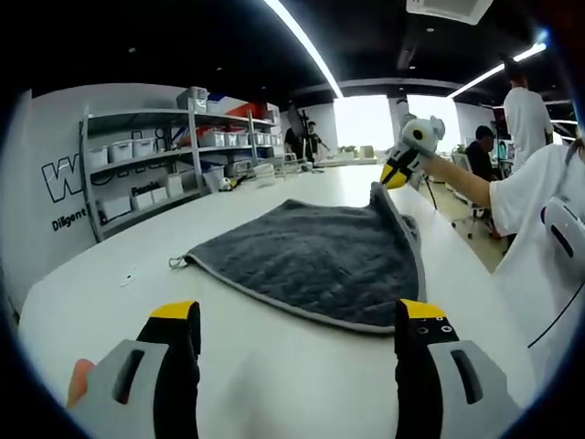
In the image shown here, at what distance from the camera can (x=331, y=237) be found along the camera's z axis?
0.337m

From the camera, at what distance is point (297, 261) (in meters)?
0.275

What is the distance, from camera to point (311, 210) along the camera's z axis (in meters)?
0.502

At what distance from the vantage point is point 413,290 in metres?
0.176

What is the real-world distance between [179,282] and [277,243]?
182mm

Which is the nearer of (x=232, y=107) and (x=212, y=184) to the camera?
(x=212, y=184)

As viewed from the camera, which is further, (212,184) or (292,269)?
(212,184)

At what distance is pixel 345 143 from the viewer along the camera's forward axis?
5.779 metres

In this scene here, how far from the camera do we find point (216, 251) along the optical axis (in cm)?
31.9

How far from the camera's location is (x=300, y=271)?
0.816ft

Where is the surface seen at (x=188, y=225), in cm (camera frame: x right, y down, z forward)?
(-34.4, 2.2, 55.5)

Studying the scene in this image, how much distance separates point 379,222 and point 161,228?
685mm

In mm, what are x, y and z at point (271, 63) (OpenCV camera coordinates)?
(-507, -3176, 3006)

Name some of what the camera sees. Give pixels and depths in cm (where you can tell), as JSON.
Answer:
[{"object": "white table", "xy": [110, 293]}, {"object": "towel", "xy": [311, 260], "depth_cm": 27.3}]

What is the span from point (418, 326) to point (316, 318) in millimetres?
116

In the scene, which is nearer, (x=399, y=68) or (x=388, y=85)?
(x=399, y=68)

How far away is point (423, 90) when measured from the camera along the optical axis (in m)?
3.922

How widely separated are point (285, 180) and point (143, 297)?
112.2cm
